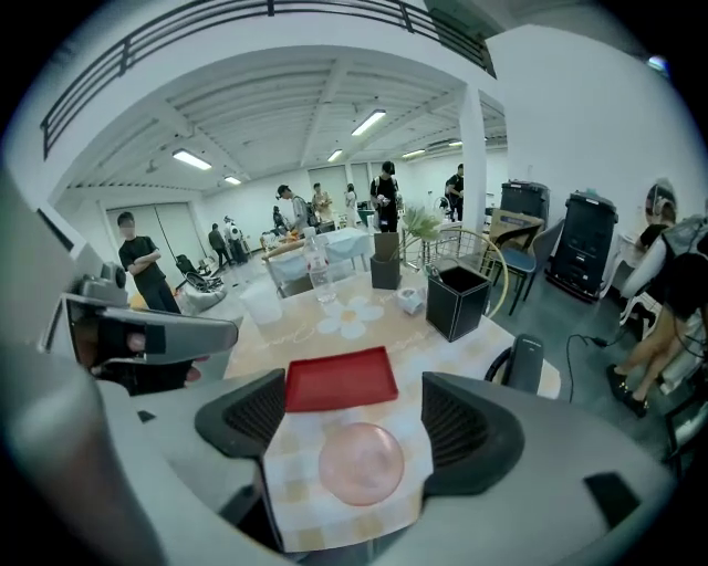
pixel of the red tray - [341, 378]
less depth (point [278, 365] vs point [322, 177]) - Point [278, 365]
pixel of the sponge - No sponge in view
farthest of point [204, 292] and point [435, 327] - Point [204, 292]
